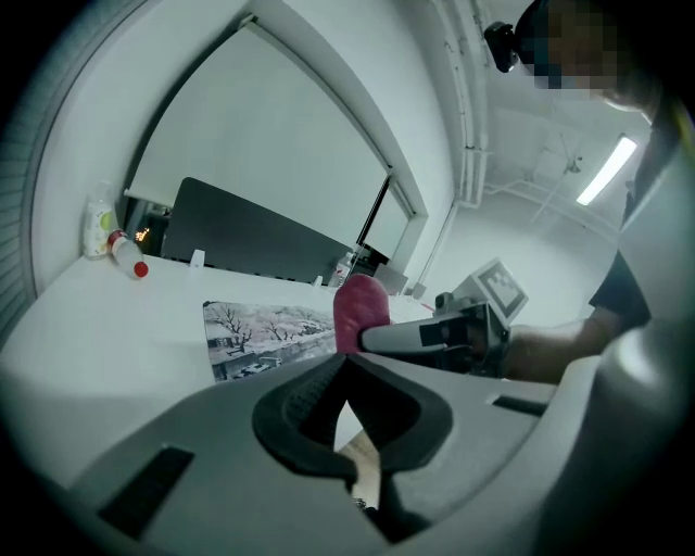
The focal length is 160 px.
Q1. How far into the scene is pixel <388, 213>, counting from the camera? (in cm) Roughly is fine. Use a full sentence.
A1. Pixel <388, 213> sits 150 cm from the camera.

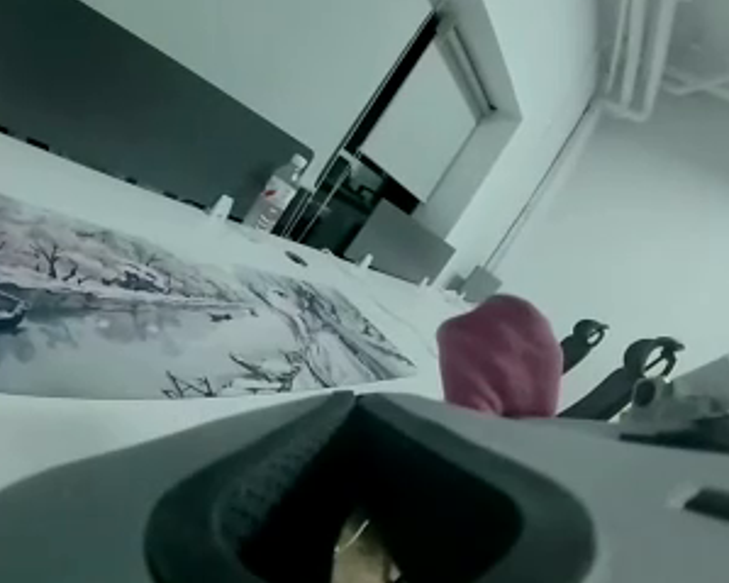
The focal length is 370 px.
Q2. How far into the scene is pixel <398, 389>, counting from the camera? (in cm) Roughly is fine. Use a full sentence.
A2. Pixel <398, 389> sits 65 cm from the camera.

